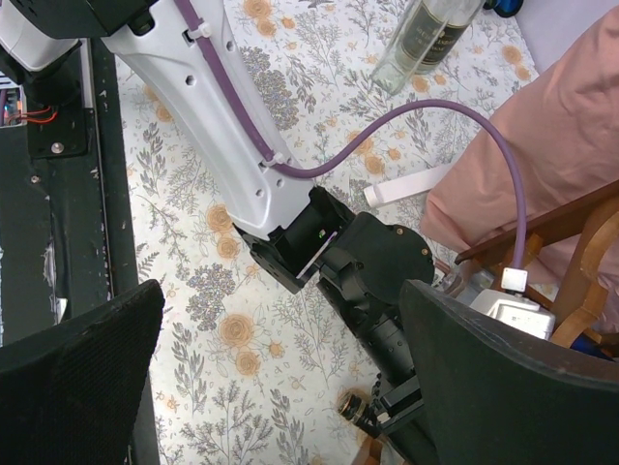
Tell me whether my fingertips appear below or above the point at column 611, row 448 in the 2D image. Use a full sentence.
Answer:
The fingertips appear above the point at column 611, row 448 in the 2D image.
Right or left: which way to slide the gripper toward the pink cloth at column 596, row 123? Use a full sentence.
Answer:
Relative to the gripper, the pink cloth at column 596, row 123 is on the right.
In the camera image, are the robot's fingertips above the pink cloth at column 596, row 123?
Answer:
No.
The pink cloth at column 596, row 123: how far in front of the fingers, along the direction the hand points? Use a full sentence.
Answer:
The forward distance from the fingertips along the approach axis to the pink cloth at column 596, row 123 is 21.7 centimeters.
